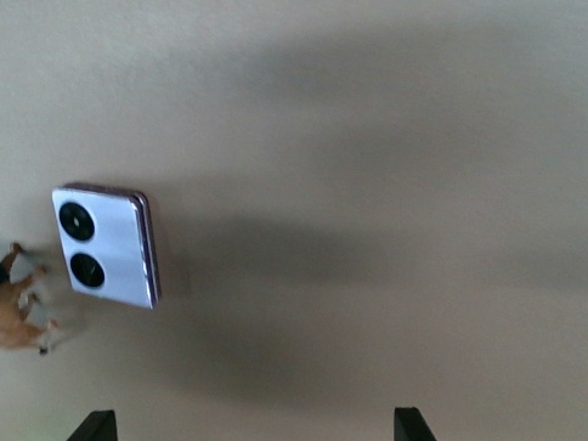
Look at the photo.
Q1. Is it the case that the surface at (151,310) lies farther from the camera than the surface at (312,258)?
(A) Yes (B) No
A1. A

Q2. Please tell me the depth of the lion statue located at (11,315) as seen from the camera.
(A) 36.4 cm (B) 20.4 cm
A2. A

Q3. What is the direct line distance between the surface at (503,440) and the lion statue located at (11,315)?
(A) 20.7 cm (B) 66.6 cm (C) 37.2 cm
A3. C

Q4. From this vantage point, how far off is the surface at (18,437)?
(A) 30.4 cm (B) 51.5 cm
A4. B

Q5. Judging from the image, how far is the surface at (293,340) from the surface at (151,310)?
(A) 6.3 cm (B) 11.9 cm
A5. B

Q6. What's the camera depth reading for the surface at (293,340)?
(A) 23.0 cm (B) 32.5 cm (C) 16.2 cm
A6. B

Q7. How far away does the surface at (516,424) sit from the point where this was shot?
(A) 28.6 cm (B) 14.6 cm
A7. A

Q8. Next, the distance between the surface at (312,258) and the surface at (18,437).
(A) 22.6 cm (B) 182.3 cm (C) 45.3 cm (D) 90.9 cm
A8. C

